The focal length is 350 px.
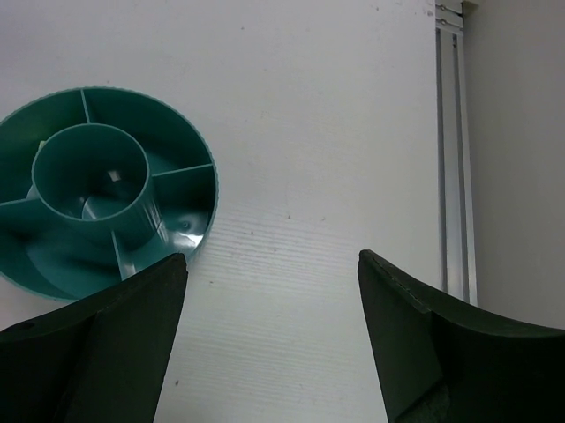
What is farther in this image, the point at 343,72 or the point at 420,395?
the point at 343,72

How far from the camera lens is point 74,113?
25.0 centimetres

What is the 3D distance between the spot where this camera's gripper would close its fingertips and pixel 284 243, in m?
0.195

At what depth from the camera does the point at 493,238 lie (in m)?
0.423

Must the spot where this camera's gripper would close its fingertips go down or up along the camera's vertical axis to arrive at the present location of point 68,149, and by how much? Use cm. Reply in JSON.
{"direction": "up", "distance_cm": 6.0}

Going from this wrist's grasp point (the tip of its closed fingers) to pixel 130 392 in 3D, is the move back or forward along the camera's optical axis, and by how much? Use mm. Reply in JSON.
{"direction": "back", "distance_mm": 54}

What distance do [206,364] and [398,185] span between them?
27.6 cm

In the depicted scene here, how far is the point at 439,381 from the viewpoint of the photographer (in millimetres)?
72

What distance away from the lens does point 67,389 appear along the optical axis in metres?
0.068

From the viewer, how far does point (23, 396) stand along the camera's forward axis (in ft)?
0.192

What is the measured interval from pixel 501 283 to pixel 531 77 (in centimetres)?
26.0

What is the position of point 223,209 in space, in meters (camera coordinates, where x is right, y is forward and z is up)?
(-0.058, 0.338, 0.004)

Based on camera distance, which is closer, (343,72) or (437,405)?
(437,405)

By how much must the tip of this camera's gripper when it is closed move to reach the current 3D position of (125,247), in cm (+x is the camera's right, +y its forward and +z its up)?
(-10.9, 10.1, -0.5)

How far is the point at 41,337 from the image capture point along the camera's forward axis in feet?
0.208

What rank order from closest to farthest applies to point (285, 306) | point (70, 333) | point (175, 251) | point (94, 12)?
point (70, 333) < point (175, 251) < point (285, 306) < point (94, 12)

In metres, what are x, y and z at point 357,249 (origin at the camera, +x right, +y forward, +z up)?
(0.075, 0.362, -0.037)

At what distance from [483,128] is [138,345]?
51.6 centimetres

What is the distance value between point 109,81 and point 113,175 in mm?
124

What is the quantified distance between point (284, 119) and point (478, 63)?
34.0 centimetres

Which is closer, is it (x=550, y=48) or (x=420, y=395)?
(x=420, y=395)

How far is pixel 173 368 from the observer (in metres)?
0.287

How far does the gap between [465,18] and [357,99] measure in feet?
0.980

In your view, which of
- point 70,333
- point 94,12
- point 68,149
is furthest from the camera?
point 94,12

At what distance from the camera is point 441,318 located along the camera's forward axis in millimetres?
76

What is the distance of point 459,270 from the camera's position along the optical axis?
1.337 feet

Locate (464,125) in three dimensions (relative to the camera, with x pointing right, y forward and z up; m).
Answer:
(0.251, 0.481, 0.123)
